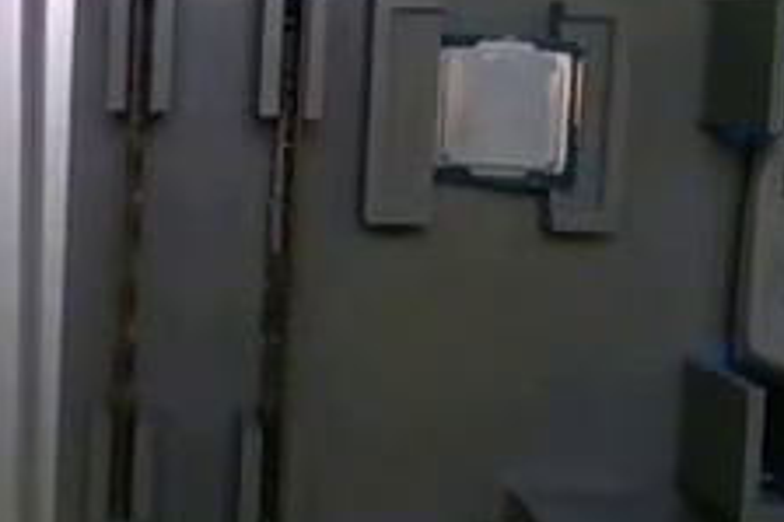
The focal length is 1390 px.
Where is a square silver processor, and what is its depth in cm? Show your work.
Location: (505, 85)
Edge pixels: (507, 40), (507, 176)
Size in the image = 176 - 40 = 136 px
True size ≈ 3.3 cm
Distance from the camera = focal length · true size / size in the image = 1390 · 3.3 / 136 = 33.7 cm
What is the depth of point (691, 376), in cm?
34.9
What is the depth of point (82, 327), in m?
0.342
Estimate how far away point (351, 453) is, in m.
0.349
